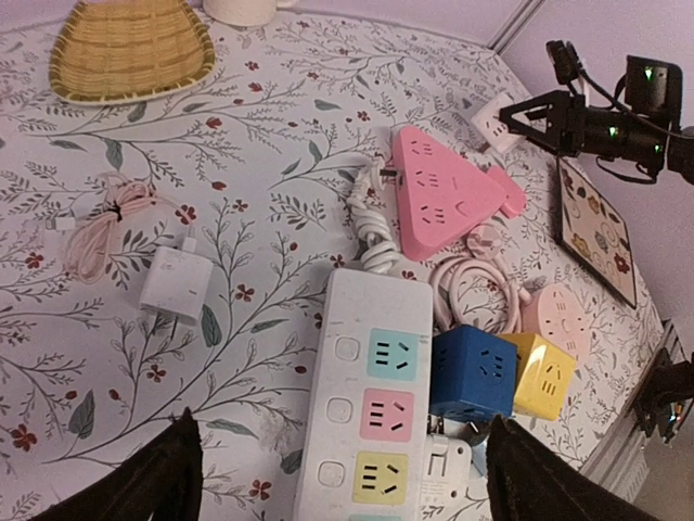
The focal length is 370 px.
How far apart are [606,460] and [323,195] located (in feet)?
1.493

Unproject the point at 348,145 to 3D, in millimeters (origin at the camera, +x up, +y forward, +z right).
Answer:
(114, 373, 5)

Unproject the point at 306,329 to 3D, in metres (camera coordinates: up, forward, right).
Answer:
(-0.055, 0.270, -0.028)

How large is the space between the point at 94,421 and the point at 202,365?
0.085 m

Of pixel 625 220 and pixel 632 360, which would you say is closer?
pixel 632 360

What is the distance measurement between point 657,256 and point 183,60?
0.846m

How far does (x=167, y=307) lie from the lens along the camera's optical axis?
0.212 m

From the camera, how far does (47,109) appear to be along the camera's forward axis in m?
0.255

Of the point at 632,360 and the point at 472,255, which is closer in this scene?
the point at 472,255

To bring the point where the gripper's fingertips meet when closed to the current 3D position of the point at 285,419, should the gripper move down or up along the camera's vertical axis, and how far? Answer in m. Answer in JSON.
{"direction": "down", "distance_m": 0.060}

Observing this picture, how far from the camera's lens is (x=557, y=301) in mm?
356

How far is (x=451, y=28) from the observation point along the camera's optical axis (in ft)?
2.140

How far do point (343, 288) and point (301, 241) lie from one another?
0.205ft

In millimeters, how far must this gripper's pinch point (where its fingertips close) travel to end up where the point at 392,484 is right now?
143

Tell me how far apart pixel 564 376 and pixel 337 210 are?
0.248 metres

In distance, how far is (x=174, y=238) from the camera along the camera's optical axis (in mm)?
259

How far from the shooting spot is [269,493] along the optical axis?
20.7cm

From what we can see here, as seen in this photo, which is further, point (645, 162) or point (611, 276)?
point (611, 276)

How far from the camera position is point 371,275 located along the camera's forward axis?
270 mm

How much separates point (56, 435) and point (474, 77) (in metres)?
0.733

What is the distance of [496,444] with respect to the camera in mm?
87

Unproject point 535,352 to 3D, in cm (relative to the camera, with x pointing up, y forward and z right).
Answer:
(-7.6, 25.9, 15.1)

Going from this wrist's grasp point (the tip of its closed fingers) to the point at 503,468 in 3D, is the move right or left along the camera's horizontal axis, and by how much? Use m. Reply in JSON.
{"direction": "right", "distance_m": 0.042}

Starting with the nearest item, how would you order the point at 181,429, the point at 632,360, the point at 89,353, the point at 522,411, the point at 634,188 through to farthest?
the point at 181,429, the point at 89,353, the point at 522,411, the point at 632,360, the point at 634,188

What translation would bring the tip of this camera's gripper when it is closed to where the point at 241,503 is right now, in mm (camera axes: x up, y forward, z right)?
(-109, 103, -67)

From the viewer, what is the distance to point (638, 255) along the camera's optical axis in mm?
589

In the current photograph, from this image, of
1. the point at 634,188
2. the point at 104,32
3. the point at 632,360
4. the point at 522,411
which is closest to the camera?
the point at 522,411
